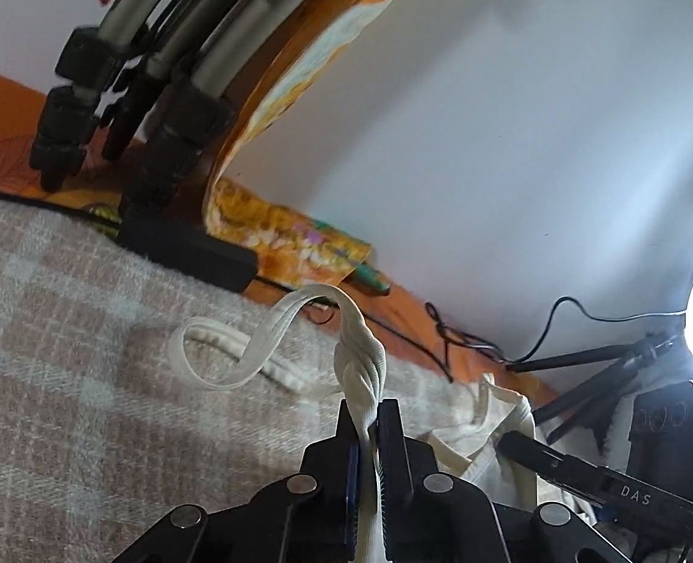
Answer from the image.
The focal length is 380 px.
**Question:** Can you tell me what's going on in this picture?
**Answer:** A black gripper is pinching a cream fabric strap above a checked cloth, with another gripper at the right, tripod legs and cables nearby, and a pale wall behind.

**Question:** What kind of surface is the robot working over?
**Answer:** It is working over a soft-looking beige and grey checked cloth.

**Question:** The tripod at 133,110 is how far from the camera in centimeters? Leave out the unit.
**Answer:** 14.2

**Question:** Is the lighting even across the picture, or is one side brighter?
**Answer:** Brighter on the right side

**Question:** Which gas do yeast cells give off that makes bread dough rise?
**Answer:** Carbon dioxide

